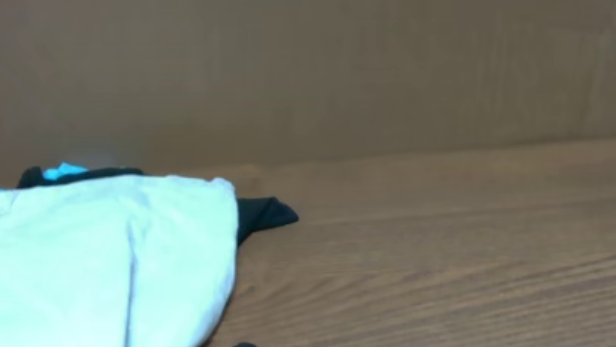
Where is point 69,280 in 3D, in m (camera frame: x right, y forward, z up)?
(-0.165, 0.350, -0.075)

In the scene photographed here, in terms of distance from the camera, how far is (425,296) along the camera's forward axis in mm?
368

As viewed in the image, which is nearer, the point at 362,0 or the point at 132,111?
the point at 362,0

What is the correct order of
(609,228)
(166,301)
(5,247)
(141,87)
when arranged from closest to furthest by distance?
1. (166,301)
2. (5,247)
3. (609,228)
4. (141,87)

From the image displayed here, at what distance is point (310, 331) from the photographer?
0.35 meters

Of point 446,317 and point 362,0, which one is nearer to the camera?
point 446,317

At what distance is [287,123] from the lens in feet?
1.99

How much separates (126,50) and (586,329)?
522mm

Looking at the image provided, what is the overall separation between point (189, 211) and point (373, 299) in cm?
19.3

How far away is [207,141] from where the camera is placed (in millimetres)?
615

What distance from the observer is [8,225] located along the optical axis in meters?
0.45

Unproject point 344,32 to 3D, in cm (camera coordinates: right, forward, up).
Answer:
(4.2, 55.4, 15.7)

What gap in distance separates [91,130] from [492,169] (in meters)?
0.48

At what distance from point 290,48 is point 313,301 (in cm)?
30.4

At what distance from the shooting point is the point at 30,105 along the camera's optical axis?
0.59 metres

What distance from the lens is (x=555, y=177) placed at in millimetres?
533

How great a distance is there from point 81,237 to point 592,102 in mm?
604

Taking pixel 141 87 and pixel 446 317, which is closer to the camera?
pixel 446 317

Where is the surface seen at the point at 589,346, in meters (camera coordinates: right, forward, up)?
(0.192, 0.305, -0.117)

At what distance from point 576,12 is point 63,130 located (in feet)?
2.03

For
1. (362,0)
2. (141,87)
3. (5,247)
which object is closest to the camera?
(5,247)

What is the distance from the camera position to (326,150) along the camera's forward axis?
0.62 meters

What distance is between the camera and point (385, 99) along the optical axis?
0.59 metres
